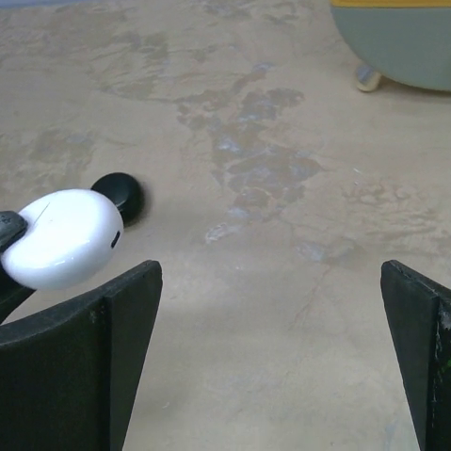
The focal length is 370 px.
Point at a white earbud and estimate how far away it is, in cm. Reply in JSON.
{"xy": [73, 233], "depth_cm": 14.7}
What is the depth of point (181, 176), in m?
0.339
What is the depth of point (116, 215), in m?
0.159
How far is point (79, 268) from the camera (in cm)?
14.6
